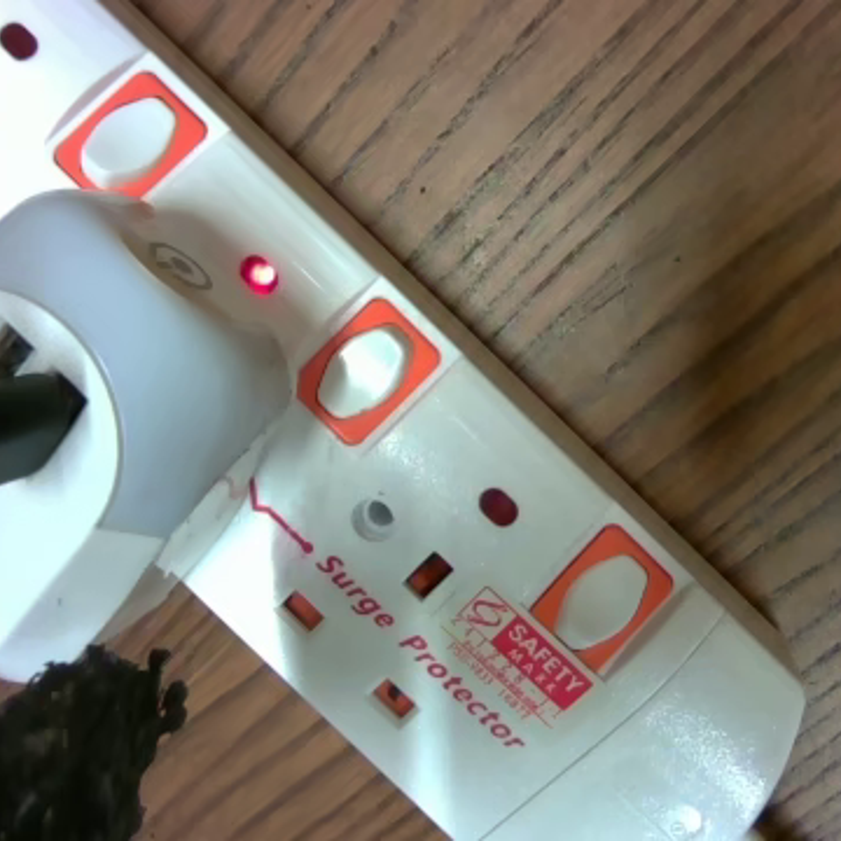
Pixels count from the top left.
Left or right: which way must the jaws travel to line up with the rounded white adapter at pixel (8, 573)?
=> Left.
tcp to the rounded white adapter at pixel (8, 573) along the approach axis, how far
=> About 1.0 cm.
